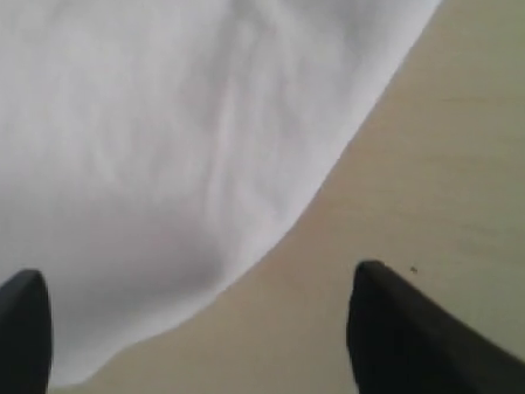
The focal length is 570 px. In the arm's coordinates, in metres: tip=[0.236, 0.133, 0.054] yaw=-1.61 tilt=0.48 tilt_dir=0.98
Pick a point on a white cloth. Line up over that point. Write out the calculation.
White cloth: pixel (102, 92)
Where the gripper would land: (259, 262)
Gap right in the picture: about -0.050 m
Gap up in the picture: about 0.045 m
Picture right, in the arm's axes = (cos(yaw), sin(yaw)) = (cos(-1.61), sin(-1.61)) = (-0.039, -0.999)
Picture up, in the arm's axes = (-sin(yaw), cos(yaw)) = (0.999, -0.039)
Move = gap right * picture right + gap up * picture up = -0.050 * (-0.039, -0.999) + 0.045 * (0.999, -0.039) = (0.047, 0.048) m
Target = tip + move = (0.236, 0.133) + (0.047, 0.048) = (0.283, 0.181) m
Length of the move = sqrt(0.047^2 + 0.048^2) = 0.067 m
Lined up before the move (within 0.02 m)? 0.067 >= 0.02, so no
